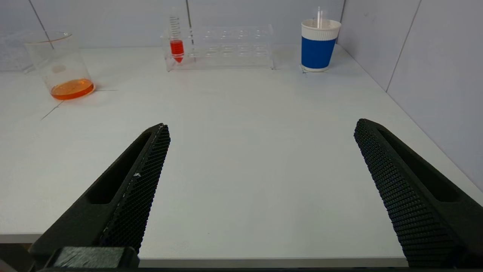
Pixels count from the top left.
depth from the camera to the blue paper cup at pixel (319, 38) 0.47 meters or so.
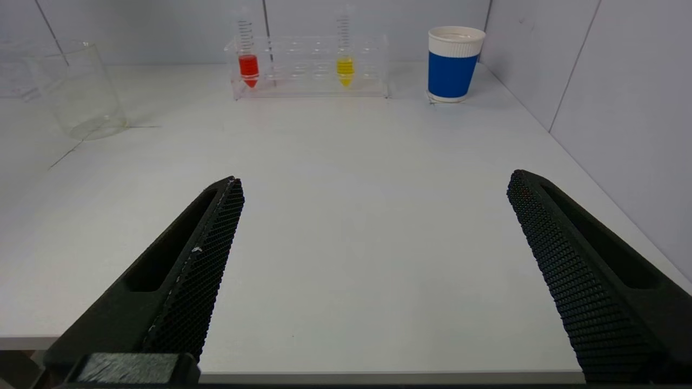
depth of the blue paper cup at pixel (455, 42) 0.45 meters or so.
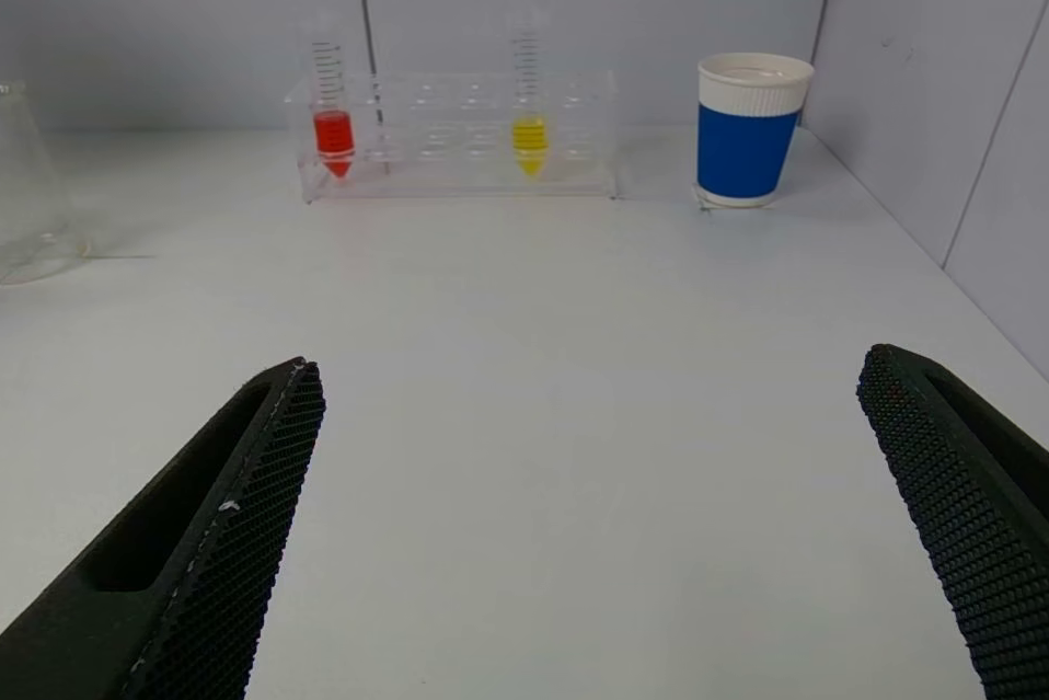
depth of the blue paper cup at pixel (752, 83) 0.45 meters or so.
